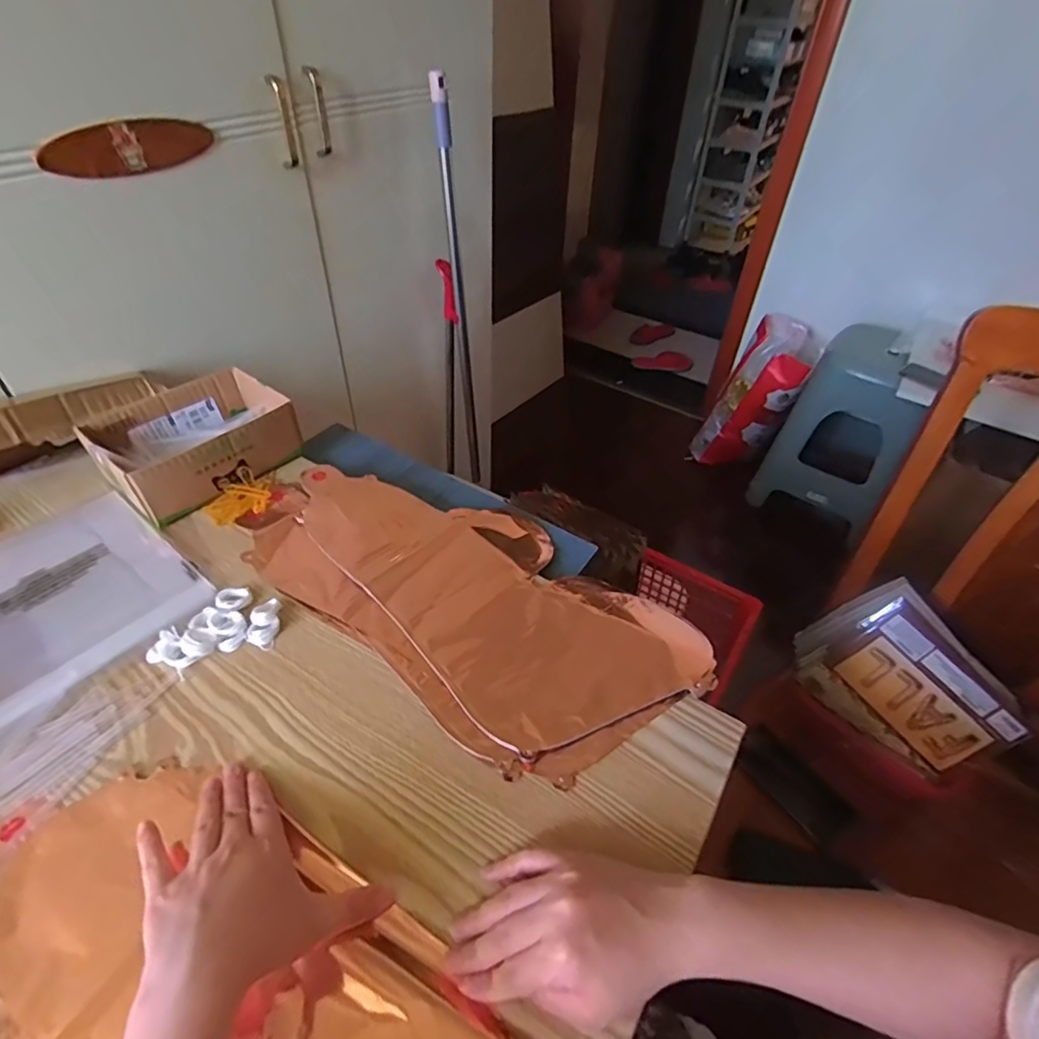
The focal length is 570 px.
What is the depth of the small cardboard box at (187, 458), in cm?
62.6
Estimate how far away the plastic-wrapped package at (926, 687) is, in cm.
72.3
